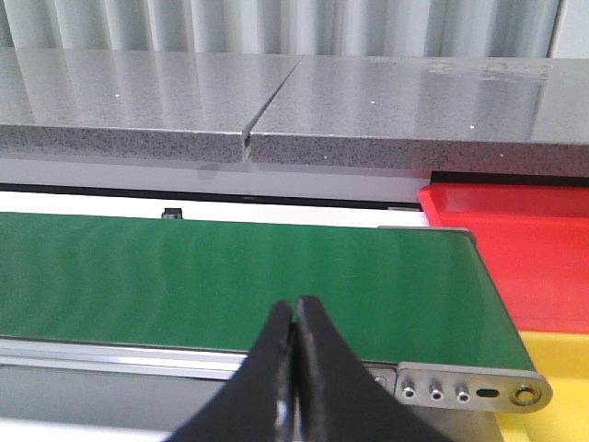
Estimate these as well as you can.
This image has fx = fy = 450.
Q: do i go right to grab the yellow tray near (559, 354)?
A. No
B. Yes
A: B
Q: End effector frame, image vertical: up or down toward the yellow tray?
A. down
B. up
A: A
Q: How much approach distance remains between the fingertips and the yellow tray?
A. 652 mm
B. 171 mm
C. 334 mm
A: B
